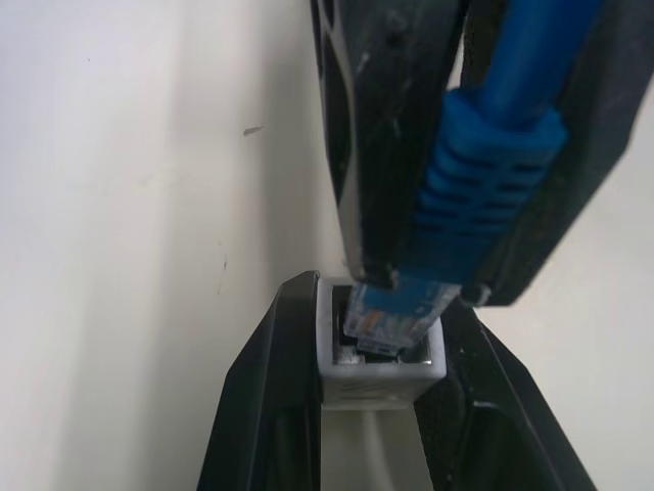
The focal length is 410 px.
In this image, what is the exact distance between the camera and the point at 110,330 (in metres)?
0.105

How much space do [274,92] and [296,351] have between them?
0.354 feet

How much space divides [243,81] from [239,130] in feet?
0.076

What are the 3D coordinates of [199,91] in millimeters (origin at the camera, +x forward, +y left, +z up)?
(144, 46, 56)

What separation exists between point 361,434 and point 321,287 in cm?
3.9

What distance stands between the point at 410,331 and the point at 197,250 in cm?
7.5

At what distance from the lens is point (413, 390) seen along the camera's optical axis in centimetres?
7.2

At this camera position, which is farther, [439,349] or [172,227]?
[172,227]

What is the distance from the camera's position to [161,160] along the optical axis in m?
0.130

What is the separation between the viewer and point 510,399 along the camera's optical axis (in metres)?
0.061

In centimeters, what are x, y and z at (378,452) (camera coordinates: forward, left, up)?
(8.8, -1.1, -4.5)

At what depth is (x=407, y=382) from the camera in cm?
6.7

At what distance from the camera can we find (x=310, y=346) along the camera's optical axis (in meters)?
0.067

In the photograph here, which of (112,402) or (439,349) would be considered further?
(112,402)

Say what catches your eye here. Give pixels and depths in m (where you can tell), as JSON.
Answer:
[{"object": "white coupler", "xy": [381, 370], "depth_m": 0.065}, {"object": "blue cable", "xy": [489, 174]}]

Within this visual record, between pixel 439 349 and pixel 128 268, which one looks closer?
pixel 439 349

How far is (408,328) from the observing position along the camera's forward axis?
0.200 feet

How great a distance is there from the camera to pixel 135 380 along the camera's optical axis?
0.099 m
